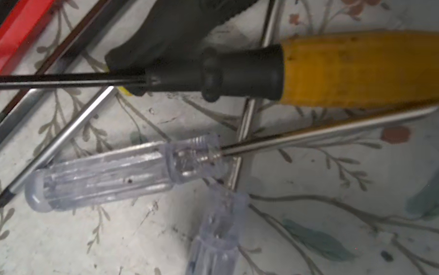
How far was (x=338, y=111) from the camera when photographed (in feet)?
0.397

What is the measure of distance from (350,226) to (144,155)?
7.9 cm

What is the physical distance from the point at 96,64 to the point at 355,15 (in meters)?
0.095

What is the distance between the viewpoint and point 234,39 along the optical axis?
0.118m

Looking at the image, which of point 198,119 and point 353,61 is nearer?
point 353,61

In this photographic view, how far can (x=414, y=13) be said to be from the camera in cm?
11.6

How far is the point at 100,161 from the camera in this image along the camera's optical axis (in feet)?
0.397

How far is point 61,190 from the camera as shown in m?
0.121

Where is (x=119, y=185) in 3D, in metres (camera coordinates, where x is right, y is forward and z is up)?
(-0.039, 0.122, -0.017)

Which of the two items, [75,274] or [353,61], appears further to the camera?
[75,274]

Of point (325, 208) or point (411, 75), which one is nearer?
point (411, 75)

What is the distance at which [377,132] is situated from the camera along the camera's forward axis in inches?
4.79

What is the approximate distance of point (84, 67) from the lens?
0.394ft

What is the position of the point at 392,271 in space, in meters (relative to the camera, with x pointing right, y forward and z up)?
(0.061, 0.128, -0.045)

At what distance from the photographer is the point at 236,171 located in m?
0.124

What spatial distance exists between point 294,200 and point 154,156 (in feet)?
0.178

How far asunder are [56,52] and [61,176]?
0.145ft
